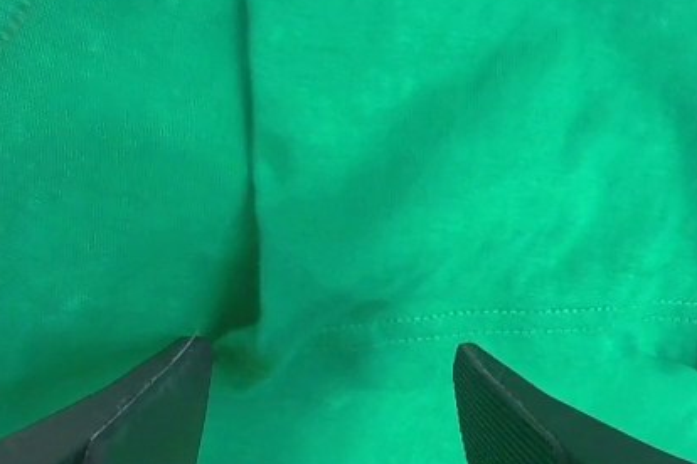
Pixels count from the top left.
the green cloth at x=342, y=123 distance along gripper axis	4 centimetres.
